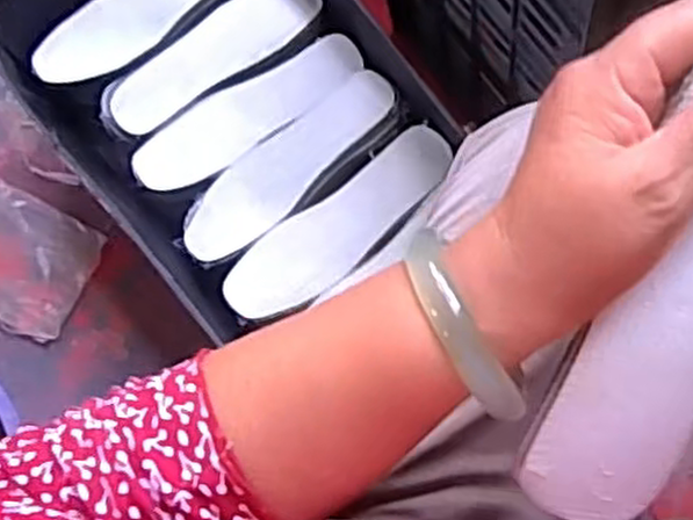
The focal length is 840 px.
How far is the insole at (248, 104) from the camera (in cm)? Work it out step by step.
Edge pixels: (143, 187), (347, 38)
Real size ≈ 23.5 cm
Apparent size = √((347 − 143)² + (187 − 38)²) = 253 px
Depth = focal length × real size ÷ apparent size = 840 × 23.5 ÷ 253 = 78.0 cm
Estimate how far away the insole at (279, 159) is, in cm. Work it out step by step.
Edge pixels: (186, 248), (393, 89)
Real size ≈ 23.6 cm
Apparent size = √((393 − 186)² + (248 − 89)²) = 261 px
Depth = focal length × real size ÷ apparent size = 840 × 23.6 ÷ 261 = 76.0 cm
